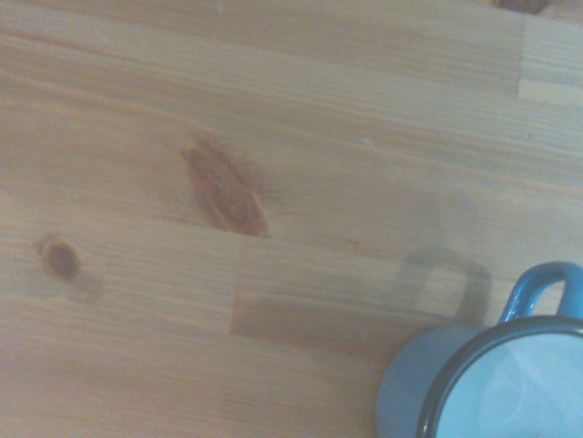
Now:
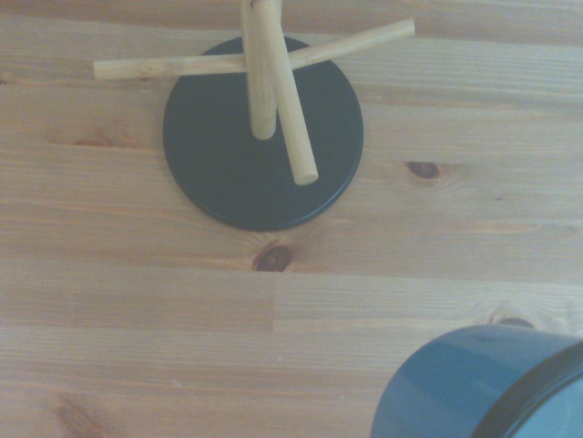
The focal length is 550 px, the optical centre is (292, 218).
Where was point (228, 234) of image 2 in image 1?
out of view
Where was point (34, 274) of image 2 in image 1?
out of view
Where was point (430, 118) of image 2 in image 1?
out of view
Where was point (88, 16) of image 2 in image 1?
out of view
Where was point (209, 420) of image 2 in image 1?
[417, 204]
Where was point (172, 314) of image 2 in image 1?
[376, 44]
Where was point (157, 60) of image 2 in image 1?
out of view
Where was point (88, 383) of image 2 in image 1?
[242, 122]
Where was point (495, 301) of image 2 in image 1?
out of view
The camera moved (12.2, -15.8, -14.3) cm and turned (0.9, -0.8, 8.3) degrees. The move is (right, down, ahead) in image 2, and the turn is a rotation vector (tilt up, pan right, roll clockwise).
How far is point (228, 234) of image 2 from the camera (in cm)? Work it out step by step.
Same point in image 1: out of view, so can't triangulate
Depth by eye ≈ 42.7 cm
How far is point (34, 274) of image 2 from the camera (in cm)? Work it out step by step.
Same point in image 1: out of view, so can't triangulate
Depth by eye ≈ 41.5 cm
